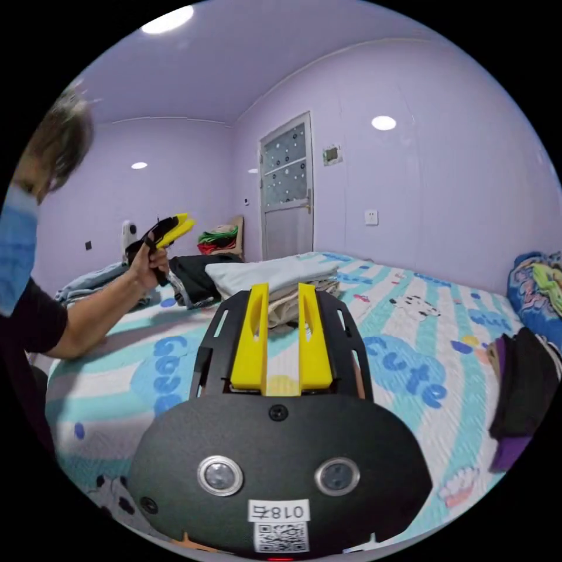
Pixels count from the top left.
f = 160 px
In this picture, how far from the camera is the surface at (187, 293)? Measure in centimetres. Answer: 50.9 centimetres
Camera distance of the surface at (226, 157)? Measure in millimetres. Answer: 2249 millimetres
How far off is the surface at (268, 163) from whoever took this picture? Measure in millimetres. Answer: 1718 millimetres
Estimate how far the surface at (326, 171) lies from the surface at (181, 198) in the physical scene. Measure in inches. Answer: 84.3 inches
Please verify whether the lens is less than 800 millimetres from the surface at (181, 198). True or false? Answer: false
